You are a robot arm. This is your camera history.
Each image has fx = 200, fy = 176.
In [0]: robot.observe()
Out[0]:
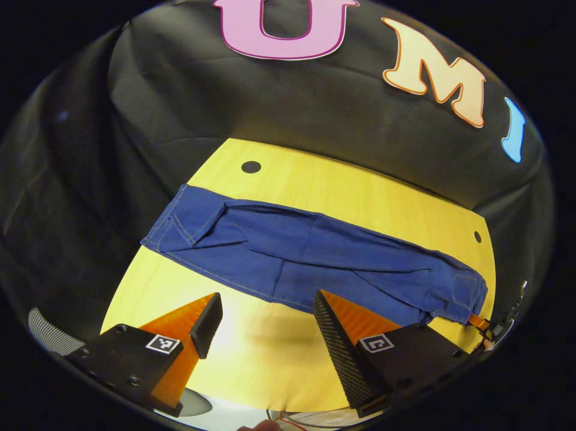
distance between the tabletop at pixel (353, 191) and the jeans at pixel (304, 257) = 26.3 centimeters
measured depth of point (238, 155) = 56.2 centimeters
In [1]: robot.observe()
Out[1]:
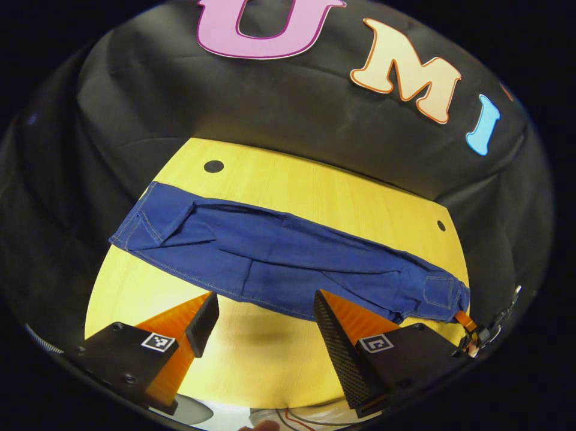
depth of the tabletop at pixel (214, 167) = 49.6 centimeters
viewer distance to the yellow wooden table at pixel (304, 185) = 52.2 centimeters
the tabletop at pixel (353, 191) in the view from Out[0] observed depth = 50.4 centimeters
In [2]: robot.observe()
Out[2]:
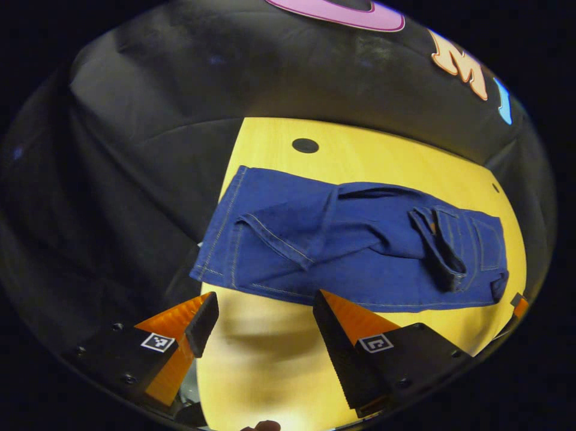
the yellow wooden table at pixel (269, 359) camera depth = 17.6 centimeters
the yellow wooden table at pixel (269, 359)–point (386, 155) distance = 50.5 centimeters
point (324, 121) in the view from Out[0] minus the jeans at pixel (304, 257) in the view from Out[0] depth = 8.4 centimeters
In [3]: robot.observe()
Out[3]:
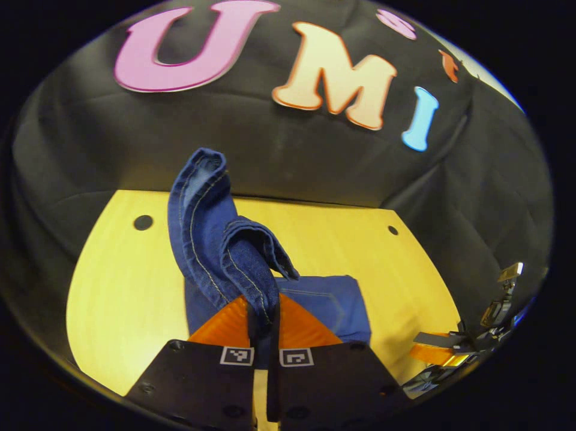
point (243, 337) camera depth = 7.3 centimeters
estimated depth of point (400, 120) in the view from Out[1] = 38.4 centimeters
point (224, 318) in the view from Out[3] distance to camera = 8.9 centimeters
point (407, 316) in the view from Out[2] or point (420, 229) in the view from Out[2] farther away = Point (420, 229) in the view from Out[2]
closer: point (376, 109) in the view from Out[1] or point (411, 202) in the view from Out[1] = Point (376, 109) in the view from Out[1]
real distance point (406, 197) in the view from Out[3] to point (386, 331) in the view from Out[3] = 61.7 centimeters
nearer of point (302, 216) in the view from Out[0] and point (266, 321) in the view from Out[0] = Point (266, 321) in the view from Out[0]
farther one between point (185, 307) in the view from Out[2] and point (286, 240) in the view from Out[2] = Point (286, 240) in the view from Out[2]
